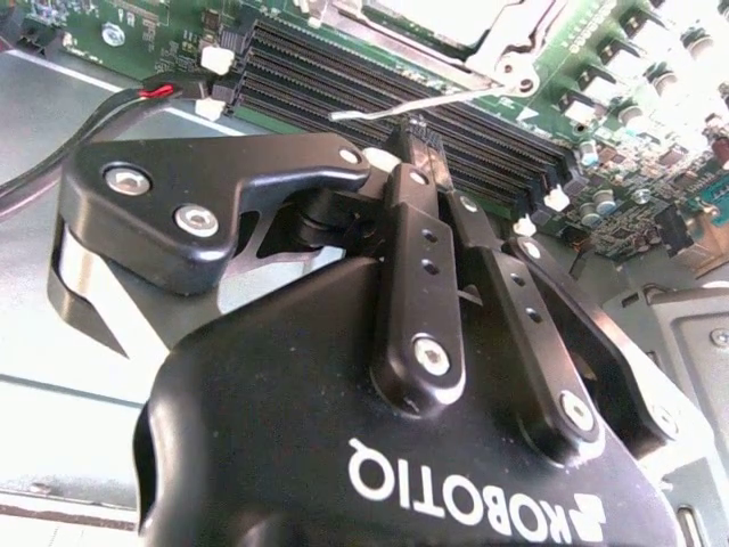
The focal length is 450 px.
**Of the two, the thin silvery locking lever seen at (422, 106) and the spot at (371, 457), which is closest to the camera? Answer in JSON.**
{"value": "spot at (371, 457)"}

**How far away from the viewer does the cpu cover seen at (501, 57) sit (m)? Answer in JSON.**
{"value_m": 0.15}

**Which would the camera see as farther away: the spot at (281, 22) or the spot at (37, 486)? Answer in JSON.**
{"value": "spot at (281, 22)"}

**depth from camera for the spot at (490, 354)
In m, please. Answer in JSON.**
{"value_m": 0.09}

